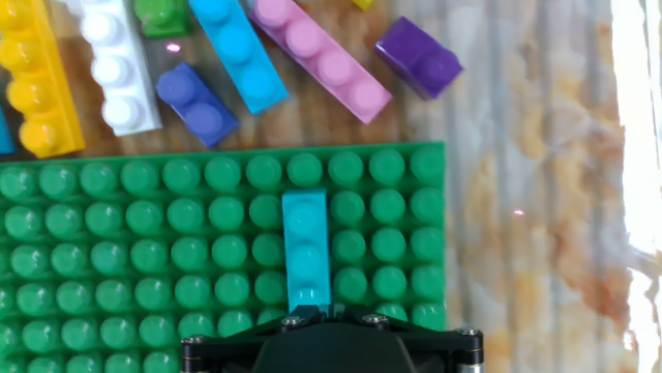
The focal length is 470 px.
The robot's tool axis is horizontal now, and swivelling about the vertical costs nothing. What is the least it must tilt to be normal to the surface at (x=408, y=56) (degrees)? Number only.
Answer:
61
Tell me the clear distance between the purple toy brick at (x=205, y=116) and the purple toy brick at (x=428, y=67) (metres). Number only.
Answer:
0.122
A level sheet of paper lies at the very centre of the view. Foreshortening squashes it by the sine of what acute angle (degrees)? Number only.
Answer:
82
